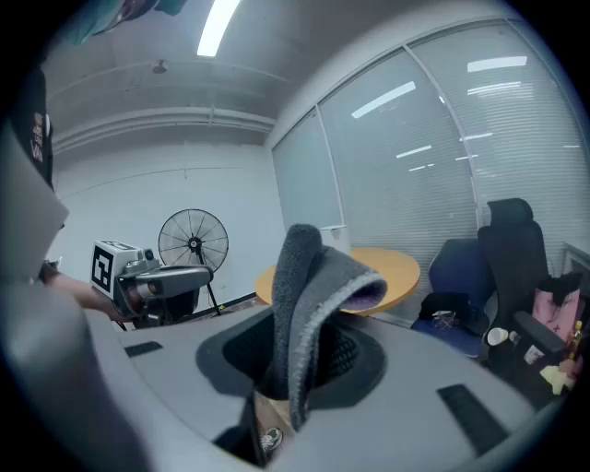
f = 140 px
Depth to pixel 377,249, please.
1.053 m or so.
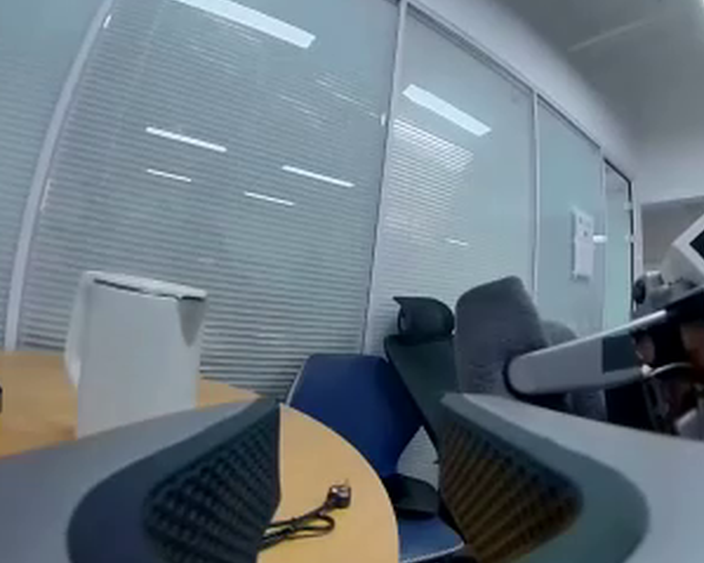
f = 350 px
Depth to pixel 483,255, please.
1.606 m or so.
